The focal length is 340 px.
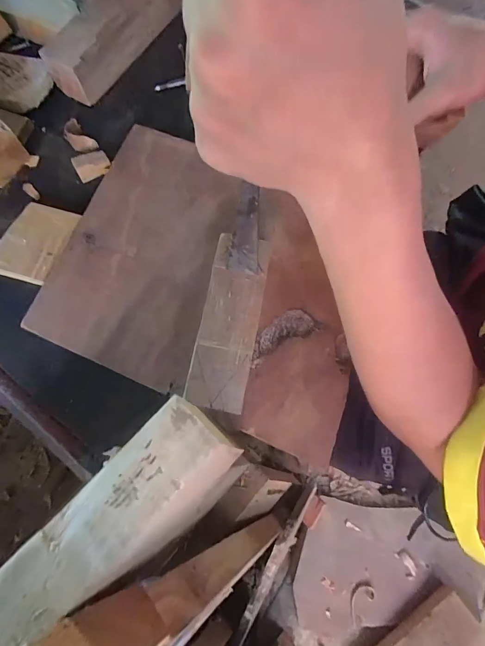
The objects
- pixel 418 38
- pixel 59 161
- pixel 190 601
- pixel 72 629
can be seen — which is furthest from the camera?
pixel 59 161

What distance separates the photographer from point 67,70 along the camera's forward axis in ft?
1.07

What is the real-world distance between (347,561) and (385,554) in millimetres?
100

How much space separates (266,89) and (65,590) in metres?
0.22

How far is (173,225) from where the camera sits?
0.985ft

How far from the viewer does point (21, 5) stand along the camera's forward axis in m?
0.35

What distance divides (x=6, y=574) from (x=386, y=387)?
227mm

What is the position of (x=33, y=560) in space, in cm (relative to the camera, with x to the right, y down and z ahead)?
(-9.9, 11.3, 16.3)

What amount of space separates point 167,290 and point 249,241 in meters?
0.09

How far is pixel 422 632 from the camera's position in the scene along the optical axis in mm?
788

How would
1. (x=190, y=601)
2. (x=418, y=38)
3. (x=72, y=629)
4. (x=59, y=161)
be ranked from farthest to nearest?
(x=59, y=161)
(x=418, y=38)
(x=190, y=601)
(x=72, y=629)

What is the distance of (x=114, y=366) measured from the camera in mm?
265

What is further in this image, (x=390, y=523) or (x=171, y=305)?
(x=390, y=523)

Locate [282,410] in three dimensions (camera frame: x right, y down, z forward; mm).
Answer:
(30, 67, 262)

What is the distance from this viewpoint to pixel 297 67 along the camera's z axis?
10.9 cm

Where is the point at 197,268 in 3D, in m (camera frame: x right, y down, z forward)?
(-0.037, -0.046, 0.287)

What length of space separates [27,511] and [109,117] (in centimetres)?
97.8

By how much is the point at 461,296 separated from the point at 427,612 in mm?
824

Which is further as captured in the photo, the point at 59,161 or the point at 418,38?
the point at 59,161

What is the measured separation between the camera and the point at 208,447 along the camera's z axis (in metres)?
0.17

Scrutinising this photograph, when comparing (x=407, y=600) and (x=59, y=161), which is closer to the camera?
(x=59, y=161)

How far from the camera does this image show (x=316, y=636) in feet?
2.64

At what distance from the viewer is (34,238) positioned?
11.86 inches
